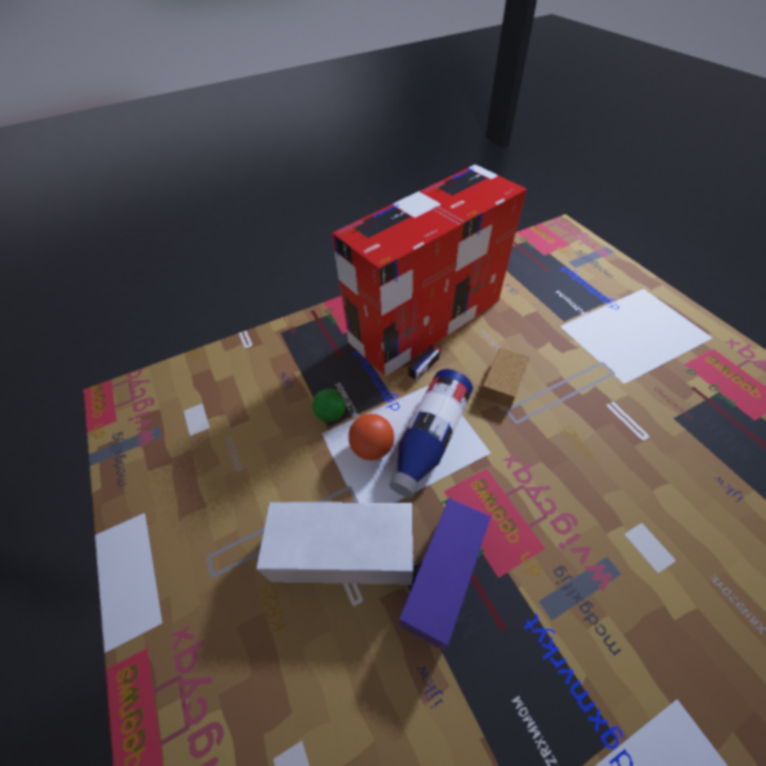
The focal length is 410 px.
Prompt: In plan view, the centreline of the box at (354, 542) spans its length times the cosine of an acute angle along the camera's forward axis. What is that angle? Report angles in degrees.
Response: 86°

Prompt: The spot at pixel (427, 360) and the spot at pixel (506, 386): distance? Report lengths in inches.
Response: 4.4 inches

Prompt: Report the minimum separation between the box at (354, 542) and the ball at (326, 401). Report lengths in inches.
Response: 4.8 inches

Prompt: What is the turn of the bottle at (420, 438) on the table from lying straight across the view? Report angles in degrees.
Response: 63°

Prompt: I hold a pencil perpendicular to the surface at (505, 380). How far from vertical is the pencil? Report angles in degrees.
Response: 0°

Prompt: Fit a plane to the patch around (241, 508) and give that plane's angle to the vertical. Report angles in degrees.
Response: 90°

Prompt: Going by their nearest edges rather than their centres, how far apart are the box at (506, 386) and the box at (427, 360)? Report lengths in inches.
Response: 3.0 inches

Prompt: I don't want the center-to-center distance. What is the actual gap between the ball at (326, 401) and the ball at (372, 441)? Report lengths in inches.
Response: 1.1 inches

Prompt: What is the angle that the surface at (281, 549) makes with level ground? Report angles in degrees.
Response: 0°

